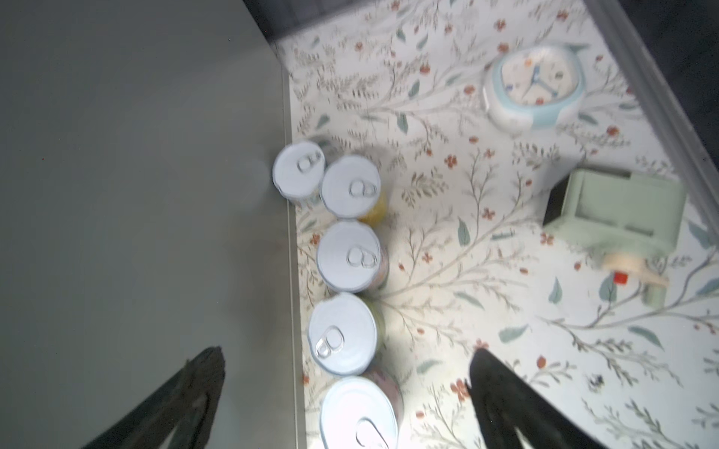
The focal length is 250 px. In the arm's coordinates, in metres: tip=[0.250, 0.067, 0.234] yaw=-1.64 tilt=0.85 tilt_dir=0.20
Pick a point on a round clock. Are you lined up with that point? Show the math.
Round clock: pixel (533, 89)
Going straight down, the gripper lands at: (399, 329)
Gap right in the picture ≈ 0.181 m
Gap up in the picture ≈ 0.251 m
Picture right, in the arm's axes = (cos(yaw), sin(yaw)) = (cos(-1.64), sin(-1.64)) = (-0.069, -0.998)
Picture up, in the arm's axes = (-sin(yaw), cos(yaw)) = (0.998, -0.069)
Move = gap right × picture right + gap up × picture up = 0.181 × (-0.069, -0.998) + 0.251 × (0.998, -0.069) = (0.238, -0.198) m
New position = tip + move = (0.250, 0.067) + (0.238, -0.198) = (0.488, -0.131) m
Length of the move = √(0.238² + (-0.198)²) = 0.310 m
Lined up (within 0.02 m)? 0.310 ≥ 0.02, so no
